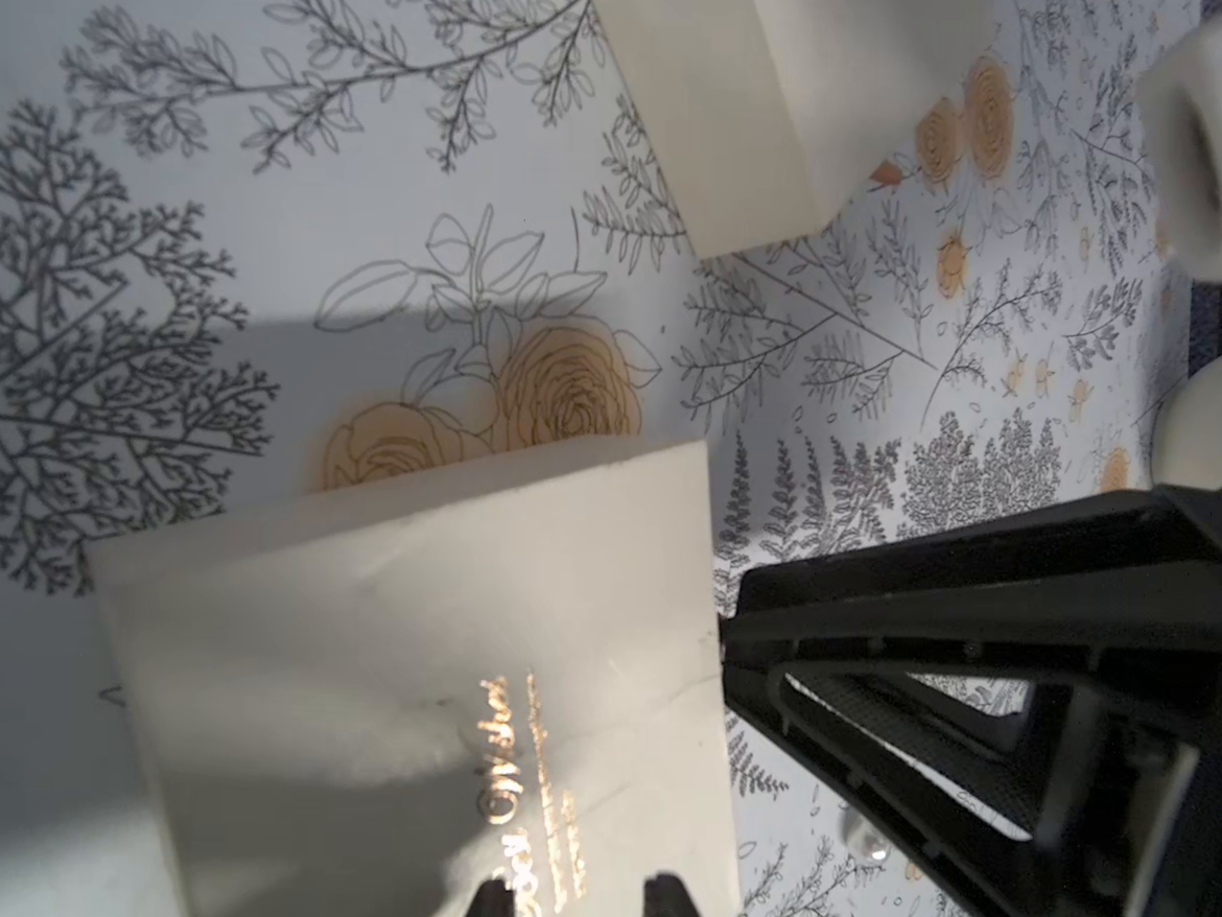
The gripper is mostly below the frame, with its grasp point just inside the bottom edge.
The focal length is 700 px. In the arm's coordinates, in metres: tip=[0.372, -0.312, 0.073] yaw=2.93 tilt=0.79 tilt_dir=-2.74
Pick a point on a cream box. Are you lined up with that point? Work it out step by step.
Cream box: at (424, 658)
Where the gripper would land if it went straight down: (513, 865)
Gap right in the picture ≈ -0.015 m
Gap up in the picture ≈ 0.032 m
Picture right, in the arm's axes = (cos(yaw), sin(yaw)) = (cos(2.93), sin(2.93)) = (-0.978, 0.210)
Picture up, in the arm's axes = (-sin(yaw), cos(yaw)) = (-0.210, -0.978)
Move = gap right · picture right + gap up · picture up = -0.015 · (-0.978, 0.210) + 0.032 · (-0.210, -0.978) = (0.008, -0.034) m
Goal = tip + move = (0.372, -0.312) + (0.008, -0.034) = (0.380, -0.346) m
Distance to move = √(0.008² + (-0.034)²) = 0.035 m
Lined up (within 0.02 m)? 0.035 ≥ 0.02, so no
